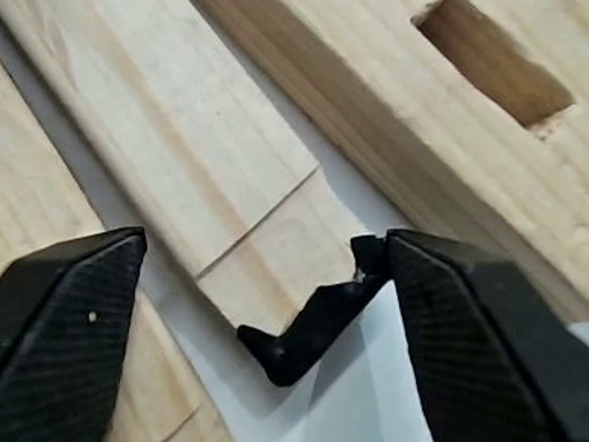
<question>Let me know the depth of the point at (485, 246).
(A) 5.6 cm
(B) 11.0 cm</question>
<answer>(B)</answer>
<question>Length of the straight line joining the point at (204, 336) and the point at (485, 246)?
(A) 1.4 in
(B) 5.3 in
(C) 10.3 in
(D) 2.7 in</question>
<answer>(D)</answer>
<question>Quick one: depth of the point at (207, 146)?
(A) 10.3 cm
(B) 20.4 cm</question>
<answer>(A)</answer>
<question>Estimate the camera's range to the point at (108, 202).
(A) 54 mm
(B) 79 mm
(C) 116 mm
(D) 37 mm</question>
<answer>(C)</answer>
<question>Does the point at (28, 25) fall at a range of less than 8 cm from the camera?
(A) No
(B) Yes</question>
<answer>(A)</answer>
